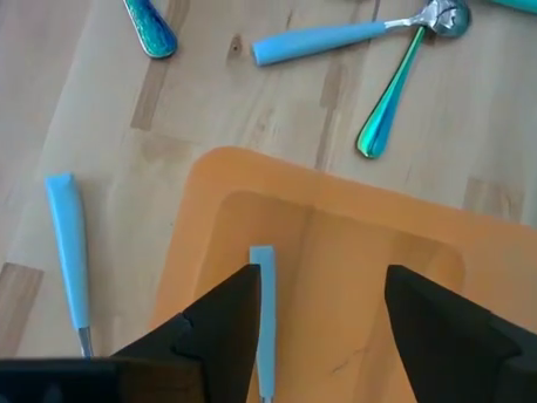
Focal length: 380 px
Check whether the long thin handle near column 374, row 134 lies right of the TCP.
a. Yes b. No
-> a.
I need the distance between the fingertips and the pale blue handle near column 299, row 42.
a. 30.2 cm b. 18.0 cm
-> b.
If the end effector travels 24 cm straight along where it's pointed, does it stop short of the long thin handle near column 374, row 134?
a. Yes b. No
-> b.
Is the long thin handle near column 374, row 134 higher or lower than the gripper's aim point in the wrist camera, and by what distance?
a. down: 2.0 cm b. up: 2.0 cm
-> b.
